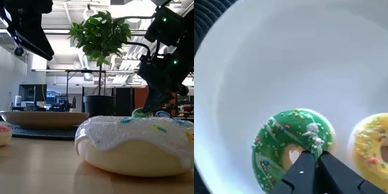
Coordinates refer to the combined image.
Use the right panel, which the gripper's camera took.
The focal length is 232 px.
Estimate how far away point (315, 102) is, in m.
0.160
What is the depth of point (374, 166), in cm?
12.9
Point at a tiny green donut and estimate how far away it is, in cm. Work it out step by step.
Position in the image: (277, 152)
Opposite edges: (252, 167), (323, 116)
Span in pixels = sqrt((323 - 252)^2 + (167 - 116)^2) = 87 px
True span: about 4.5 cm
Depth = focal length * true span / span in pixels = 232 * 4.5 / 87 = 12.0 cm
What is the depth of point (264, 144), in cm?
11.9
